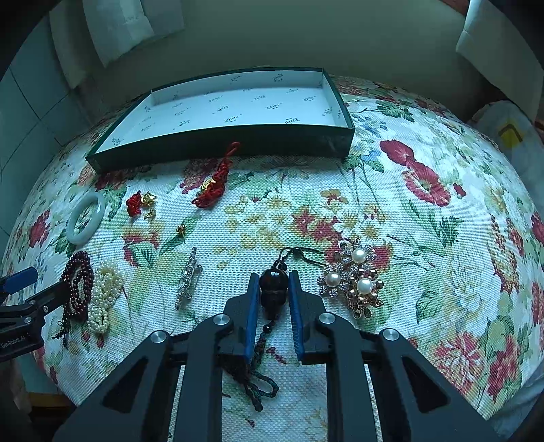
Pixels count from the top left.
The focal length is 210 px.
how far between the spot at pixel (449, 266) and the spot at pixel (123, 226)
(Unit: m) No need to be exact.
Answer: About 0.29 m.
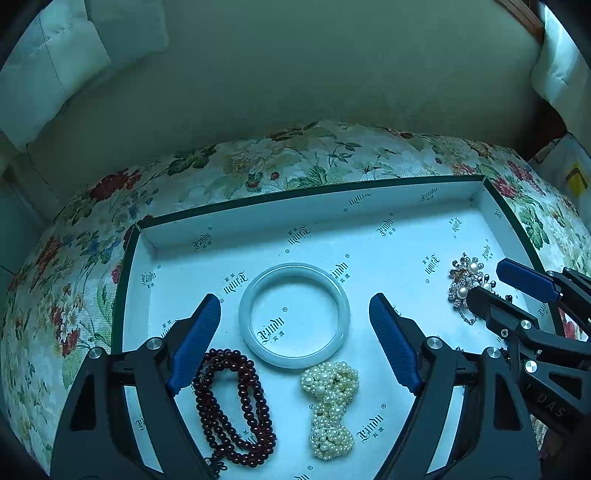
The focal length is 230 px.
how far between the spot at pixel (194, 342) and the spot at pixel (465, 251)
(Unit: m) No need to be exact.
Answer: About 0.21 m.
